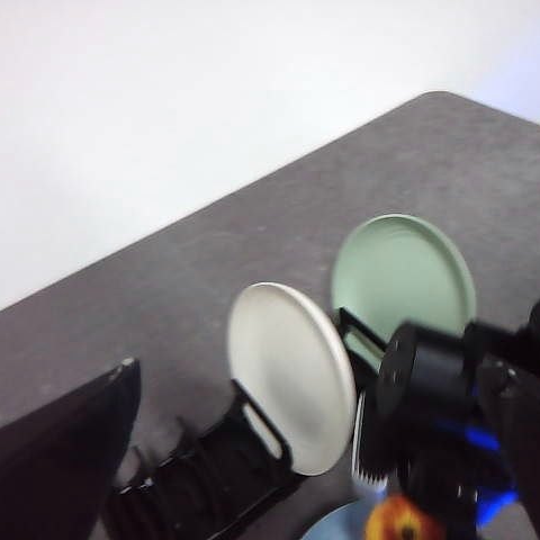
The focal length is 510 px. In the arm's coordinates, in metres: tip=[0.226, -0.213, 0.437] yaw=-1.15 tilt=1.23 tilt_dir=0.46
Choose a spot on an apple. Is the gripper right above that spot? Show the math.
Apple: pixel (397, 520)
Spot straight below the gripper: below the picture
Error right in the picture ≈ 0.031 m
Error up in the picture ≈ 0.071 m
Picture right, in the arm's axes = (cos(yaw), sin(yaw)) = (cos(-1.15), sin(-1.15)) = (0.408, -0.913)
Picture up, in the arm's axes = (-sin(yaw), cos(yaw)) = (0.913, 0.408)
Move = error right × picture right + error up × picture up = 0.031 × (0.408, -0.913) + 0.071 × (0.913, 0.408) = (0.077, 0.001) m
New position = tip + move = (0.226, -0.213) + (0.077, 0.001) = (0.303, -0.212) m
Length of the move = √(0.077² + 0.001²) = 0.077 m
Lined up (within 0.02 m)? 0.077 ≥ 0.02, so no
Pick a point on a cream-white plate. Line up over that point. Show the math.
Cream-white plate: pixel (290, 378)
Spot straight below the gripper: below the picture
Error right in the picture ≈ -0.060 m
Error up in the picture ≈ 0.263 m
Picture right, in the arm's axes = (cos(yaw), sin(yaw)) = (cos(-1.15), sin(-1.15)) = (0.408, -0.913)
Picture up, in the arm's axes = (-sin(yaw), cos(yaw)) = (0.913, 0.408)
Move = error right × picture right + error up × picture up = -0.060 × (0.408, -0.913) + 0.263 × (0.913, 0.408) = (0.216, 0.162) m
New position = tip + move = (0.226, -0.213) + (0.216, 0.162) = (0.442, -0.051) m
Length of the move = √(0.216² + 0.162²) = 0.270 m
Lined up already (within 0.02 m)? 0.270 ≥ 0.02, so no
